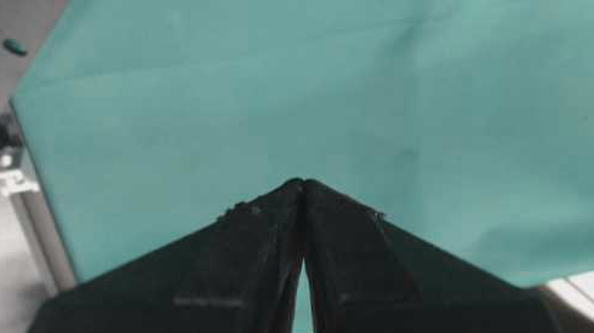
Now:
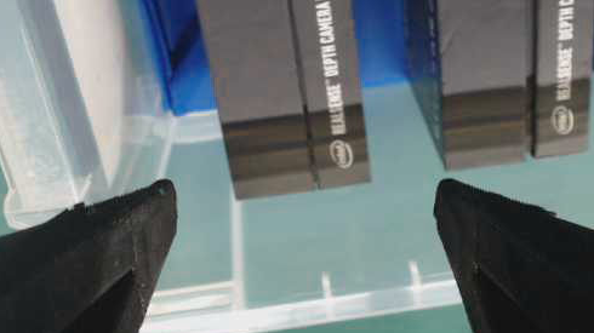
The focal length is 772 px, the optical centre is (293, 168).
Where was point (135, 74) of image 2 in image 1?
out of view
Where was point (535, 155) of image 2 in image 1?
out of view
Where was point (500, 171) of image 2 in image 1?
out of view
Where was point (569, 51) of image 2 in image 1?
out of view
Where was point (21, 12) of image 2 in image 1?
out of view
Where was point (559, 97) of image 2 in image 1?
out of view
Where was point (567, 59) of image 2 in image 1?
out of view
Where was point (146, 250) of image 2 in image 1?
on the gripper
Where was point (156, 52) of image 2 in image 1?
out of view
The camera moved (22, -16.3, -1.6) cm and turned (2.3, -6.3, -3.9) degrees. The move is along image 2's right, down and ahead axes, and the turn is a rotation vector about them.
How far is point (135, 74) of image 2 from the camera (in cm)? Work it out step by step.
In image 1: out of view, so can't triangulate
Depth by eye ≈ 30.7 cm
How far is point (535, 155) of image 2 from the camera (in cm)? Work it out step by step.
In image 1: out of view, so can't triangulate
Depth by eye ≈ 29.2 cm
